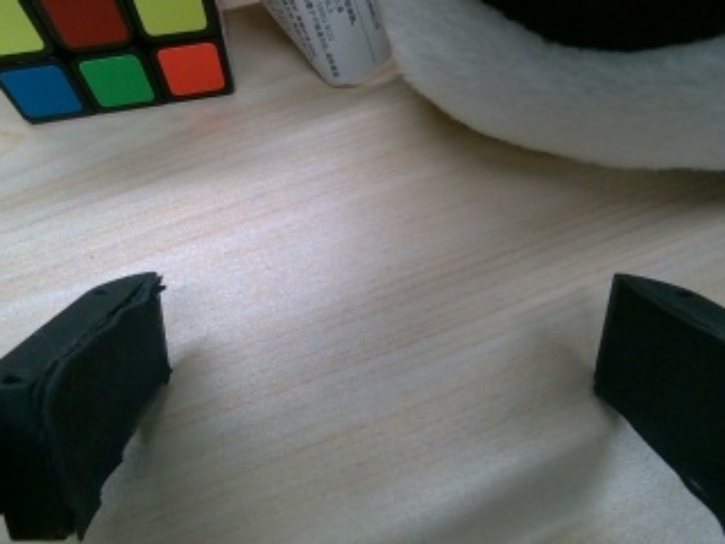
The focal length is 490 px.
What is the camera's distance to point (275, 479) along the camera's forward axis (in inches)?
3.57

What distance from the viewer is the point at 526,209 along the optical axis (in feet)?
0.39

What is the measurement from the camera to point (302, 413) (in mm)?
96

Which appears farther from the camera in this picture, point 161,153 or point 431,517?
point 161,153

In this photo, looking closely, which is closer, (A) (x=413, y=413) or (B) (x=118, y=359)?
(B) (x=118, y=359)

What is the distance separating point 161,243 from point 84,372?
0.176 feet

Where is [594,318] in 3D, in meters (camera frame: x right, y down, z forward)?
(0.050, 0.010, 0.108)

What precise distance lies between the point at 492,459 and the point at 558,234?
0.178 ft

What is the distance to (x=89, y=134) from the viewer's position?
0.13m

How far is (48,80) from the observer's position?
0.12 meters

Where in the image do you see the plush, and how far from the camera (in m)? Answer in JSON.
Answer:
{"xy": [628, 103], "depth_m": 0.080}

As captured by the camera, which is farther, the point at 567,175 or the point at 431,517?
the point at 567,175

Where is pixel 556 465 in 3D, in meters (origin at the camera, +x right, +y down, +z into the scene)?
(0.036, 0.036, 0.094)

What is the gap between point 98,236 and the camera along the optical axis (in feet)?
0.37

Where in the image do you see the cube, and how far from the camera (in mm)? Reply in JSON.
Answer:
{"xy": [100, 53], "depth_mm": 112}

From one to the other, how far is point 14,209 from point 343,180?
0.264 feet

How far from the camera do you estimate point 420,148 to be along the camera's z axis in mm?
127

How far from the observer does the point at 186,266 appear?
110 millimetres

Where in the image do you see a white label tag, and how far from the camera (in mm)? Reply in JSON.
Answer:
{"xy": [329, 39], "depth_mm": 123}

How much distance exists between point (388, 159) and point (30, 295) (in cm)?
8.9
